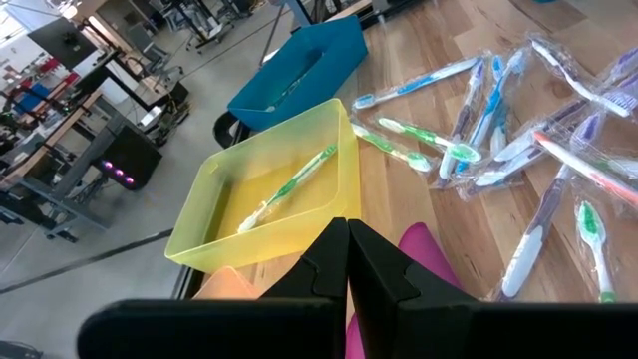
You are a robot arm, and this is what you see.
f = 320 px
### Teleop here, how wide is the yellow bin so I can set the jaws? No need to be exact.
I'd estimate 281 mm.

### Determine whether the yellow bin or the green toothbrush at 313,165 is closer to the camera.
The green toothbrush is closer.

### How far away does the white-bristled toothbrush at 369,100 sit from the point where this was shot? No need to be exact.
Somewhere near 508 mm.

